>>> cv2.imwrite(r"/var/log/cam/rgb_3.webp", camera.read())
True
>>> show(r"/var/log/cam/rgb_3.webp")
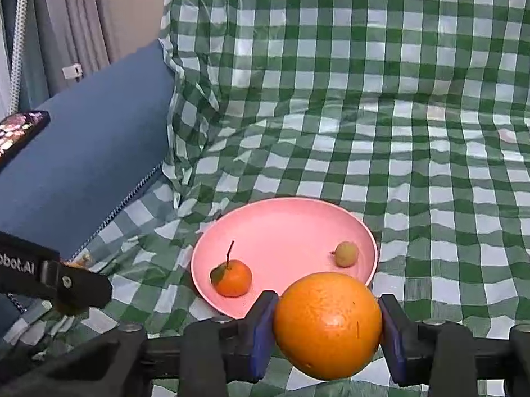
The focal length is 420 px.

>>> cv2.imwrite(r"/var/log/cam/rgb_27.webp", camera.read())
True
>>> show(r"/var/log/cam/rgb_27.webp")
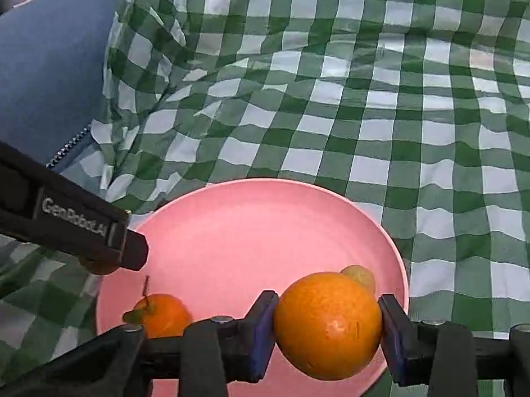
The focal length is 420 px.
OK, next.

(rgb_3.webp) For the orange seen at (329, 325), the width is 33 mm.
